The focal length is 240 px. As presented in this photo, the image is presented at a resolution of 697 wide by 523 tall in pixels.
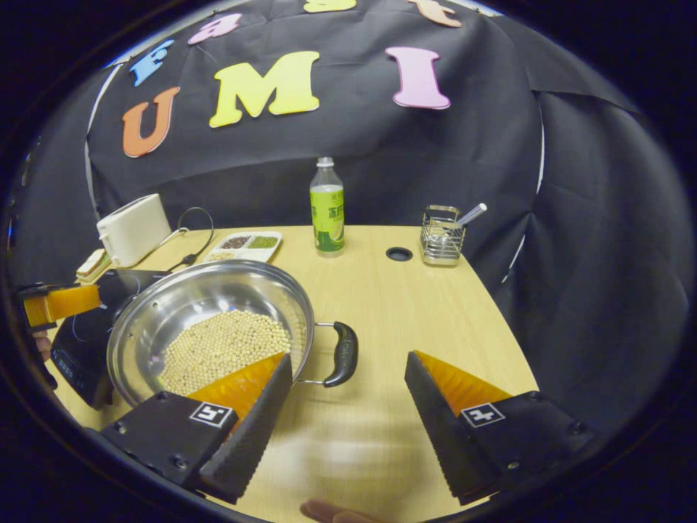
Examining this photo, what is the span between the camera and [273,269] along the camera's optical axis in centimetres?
31.0

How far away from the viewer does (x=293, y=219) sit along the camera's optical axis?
72.2 centimetres

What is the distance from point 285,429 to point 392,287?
294 millimetres

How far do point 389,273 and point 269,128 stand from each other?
592 millimetres

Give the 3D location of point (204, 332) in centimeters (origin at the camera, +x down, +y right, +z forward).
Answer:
(11.2, -20.3, 27.0)

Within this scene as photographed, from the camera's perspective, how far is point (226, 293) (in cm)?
31.5

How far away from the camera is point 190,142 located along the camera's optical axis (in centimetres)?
54.6

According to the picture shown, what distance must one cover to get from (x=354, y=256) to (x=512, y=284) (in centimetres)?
74.0

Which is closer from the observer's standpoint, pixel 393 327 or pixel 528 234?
pixel 393 327

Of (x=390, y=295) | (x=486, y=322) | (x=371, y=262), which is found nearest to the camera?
(x=486, y=322)

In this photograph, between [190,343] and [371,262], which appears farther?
[371,262]

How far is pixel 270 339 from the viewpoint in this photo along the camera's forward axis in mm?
269

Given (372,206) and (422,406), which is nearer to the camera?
(422,406)

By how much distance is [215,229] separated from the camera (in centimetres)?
62.2

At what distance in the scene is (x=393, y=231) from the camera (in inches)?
23.31

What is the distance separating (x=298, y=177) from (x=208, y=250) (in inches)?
13.89

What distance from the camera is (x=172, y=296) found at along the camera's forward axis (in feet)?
0.902

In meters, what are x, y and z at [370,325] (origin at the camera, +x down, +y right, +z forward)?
(0.101, 0.031, 0.312)

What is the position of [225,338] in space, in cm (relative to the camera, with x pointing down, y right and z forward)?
(11.6, -16.5, 26.5)

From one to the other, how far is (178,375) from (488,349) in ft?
1.344

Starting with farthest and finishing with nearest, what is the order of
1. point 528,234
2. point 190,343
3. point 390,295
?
point 528,234 > point 390,295 > point 190,343

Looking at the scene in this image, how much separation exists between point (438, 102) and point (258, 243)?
26.59 inches

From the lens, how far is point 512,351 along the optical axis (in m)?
0.241
